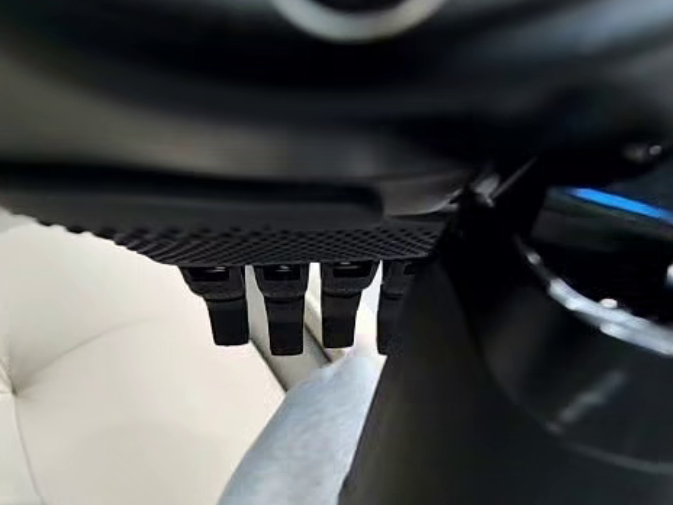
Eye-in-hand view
### Give the depth of the surface at (463,481) relative to the camera. (Unit: cm)
6.5

### Give the depth of the surface at (65,208) relative to the camera. (Unit: cm)
6.4

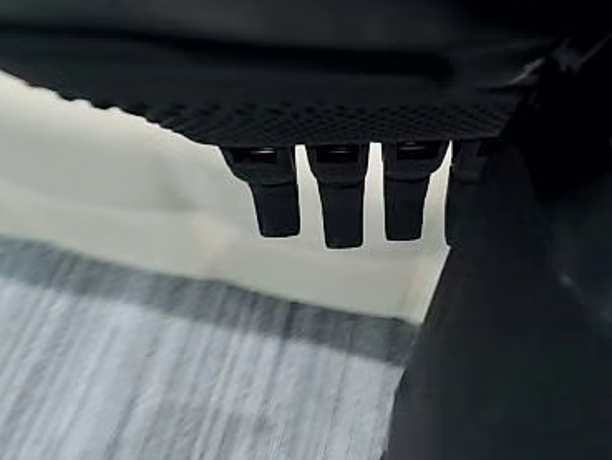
### Give the depth of the surface at (561,440) relative to the camera. (Unit: cm)
6.8

### Give the depth of the surface at (339,80) relative to the camera. (Unit: cm)
6.8

